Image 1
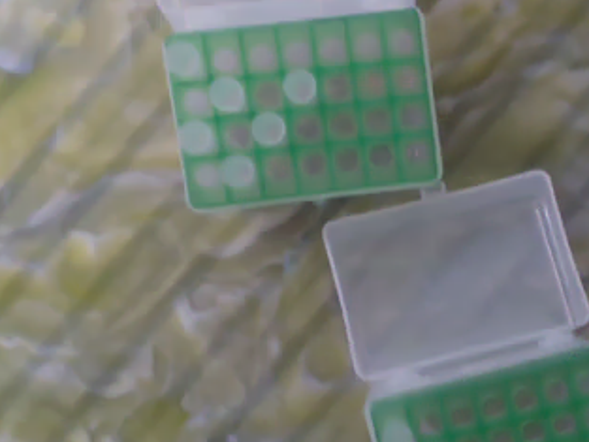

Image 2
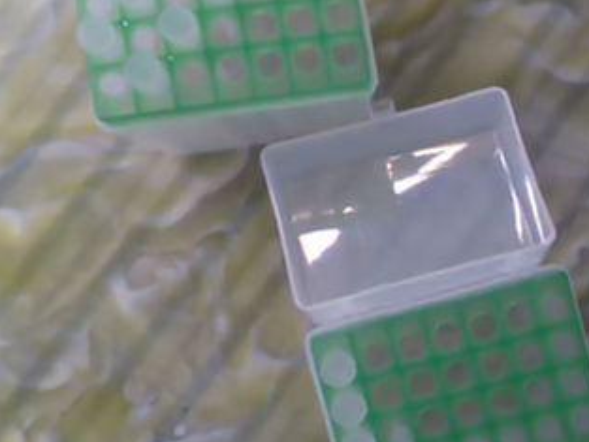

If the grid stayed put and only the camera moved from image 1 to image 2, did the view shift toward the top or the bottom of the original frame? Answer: the top
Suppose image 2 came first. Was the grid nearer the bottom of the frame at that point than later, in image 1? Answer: yes
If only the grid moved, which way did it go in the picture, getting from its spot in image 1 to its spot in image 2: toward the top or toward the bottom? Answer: toward the bottom
